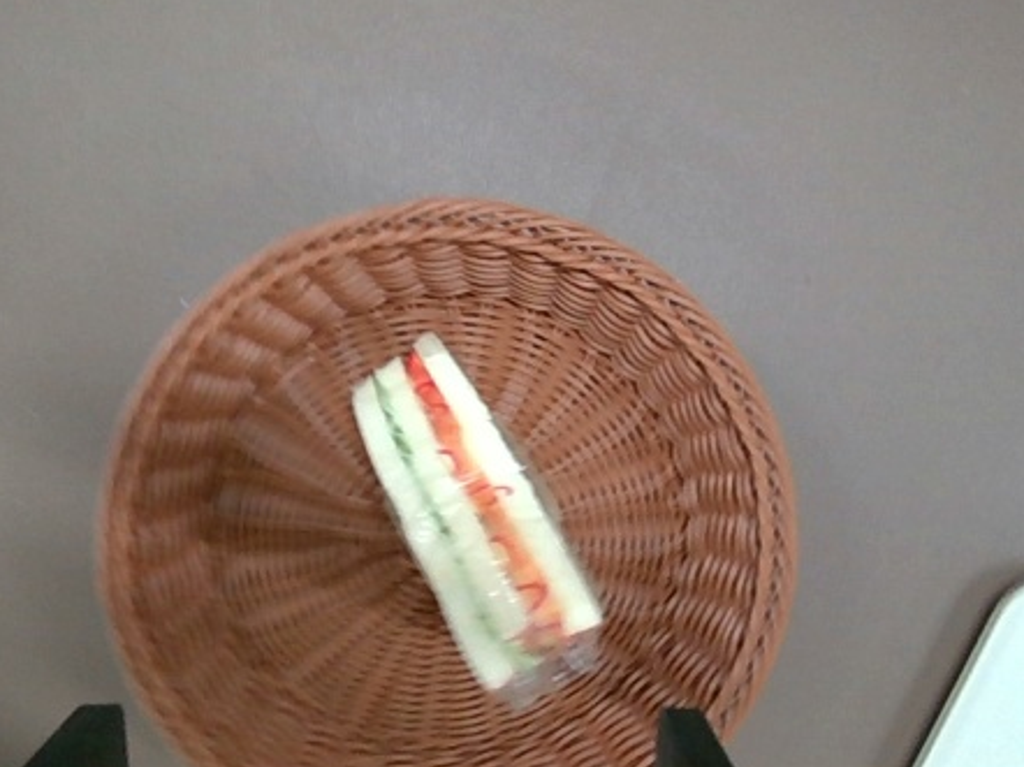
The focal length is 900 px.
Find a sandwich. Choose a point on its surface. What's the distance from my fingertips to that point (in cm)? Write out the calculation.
Where the fingertips would meet: at (398, 721), depth: about 16.3 cm
Sandwich: at (476, 510), depth: about 33.0 cm
Ahead = object depth - fingertip depth = 33.0 - 16.3 = 16.7 cm
Right of the fingertips: about 1.6 cm
Down from the fingertips: about -2.4 cm
Total distance = sqrt(ahead^2 + right^2 + down^2) = sqrt(16.7^2 + 1.6^2 + (-2.4)^2) = 16.9 cm
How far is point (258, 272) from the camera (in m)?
0.36
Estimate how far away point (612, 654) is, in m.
0.42
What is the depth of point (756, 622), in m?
0.38
